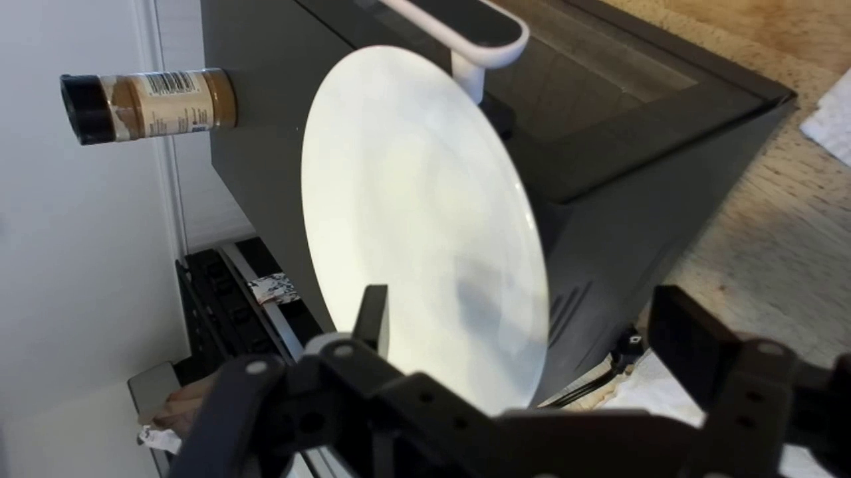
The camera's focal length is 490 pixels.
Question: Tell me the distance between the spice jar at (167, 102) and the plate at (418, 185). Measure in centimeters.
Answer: approximately 23.6 cm

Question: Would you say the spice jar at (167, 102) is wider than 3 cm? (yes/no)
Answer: yes

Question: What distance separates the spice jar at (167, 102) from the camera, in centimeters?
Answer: approximately 32.9 cm

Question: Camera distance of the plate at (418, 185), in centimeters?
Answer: approximately 18.6 cm

